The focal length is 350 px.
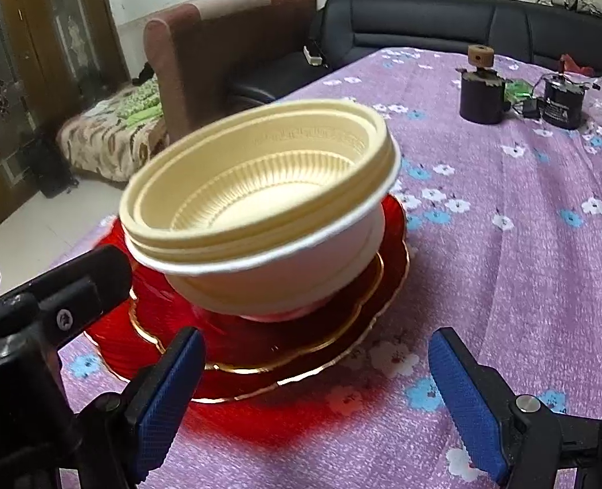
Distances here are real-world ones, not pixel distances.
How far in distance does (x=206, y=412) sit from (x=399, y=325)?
0.118 meters

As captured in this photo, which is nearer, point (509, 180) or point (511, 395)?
point (511, 395)

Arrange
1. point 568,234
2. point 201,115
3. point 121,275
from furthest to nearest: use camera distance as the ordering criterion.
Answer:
point 201,115
point 568,234
point 121,275

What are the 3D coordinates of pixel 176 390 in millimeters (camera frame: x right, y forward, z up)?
(-35, 87, -41)

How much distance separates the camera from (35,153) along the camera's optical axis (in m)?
2.117

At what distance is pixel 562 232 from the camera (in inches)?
8.59

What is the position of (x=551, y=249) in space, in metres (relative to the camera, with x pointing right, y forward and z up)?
(0.182, 0.210, -0.005)

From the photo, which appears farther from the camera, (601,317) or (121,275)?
(601,317)

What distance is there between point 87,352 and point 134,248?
0.110 m

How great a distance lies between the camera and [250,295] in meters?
0.150

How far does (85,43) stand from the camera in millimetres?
2264

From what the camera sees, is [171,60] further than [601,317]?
Yes

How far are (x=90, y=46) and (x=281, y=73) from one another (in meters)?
2.250

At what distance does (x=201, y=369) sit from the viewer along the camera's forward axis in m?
0.107

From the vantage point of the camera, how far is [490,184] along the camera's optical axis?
0.278 metres

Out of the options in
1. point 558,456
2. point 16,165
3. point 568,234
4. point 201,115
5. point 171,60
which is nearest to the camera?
point 558,456

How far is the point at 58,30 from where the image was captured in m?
1.992

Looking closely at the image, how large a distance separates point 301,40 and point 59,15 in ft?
7.347

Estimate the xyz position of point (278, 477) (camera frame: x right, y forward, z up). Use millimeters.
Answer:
(-12, 136, -107)

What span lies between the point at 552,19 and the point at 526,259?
142.5cm

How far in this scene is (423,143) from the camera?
33.9cm

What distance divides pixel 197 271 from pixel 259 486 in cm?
10.3

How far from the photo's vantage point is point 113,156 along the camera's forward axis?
1743 millimetres
